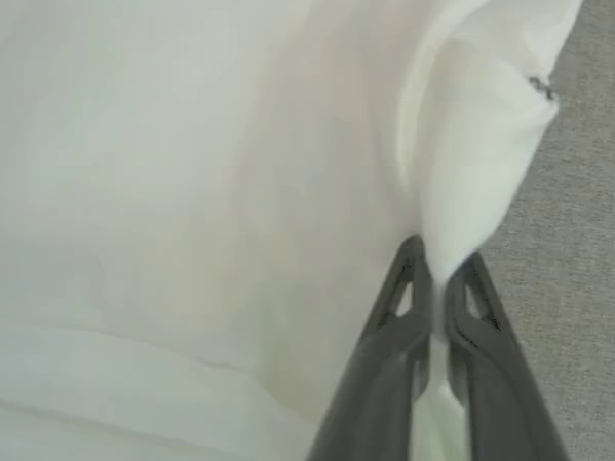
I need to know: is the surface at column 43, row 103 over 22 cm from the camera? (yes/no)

No

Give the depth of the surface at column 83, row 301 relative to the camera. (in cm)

16.9

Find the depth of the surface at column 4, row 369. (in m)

0.168

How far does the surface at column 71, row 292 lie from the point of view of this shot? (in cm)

16.8

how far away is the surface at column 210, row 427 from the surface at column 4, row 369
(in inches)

2.5

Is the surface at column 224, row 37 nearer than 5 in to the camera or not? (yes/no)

No

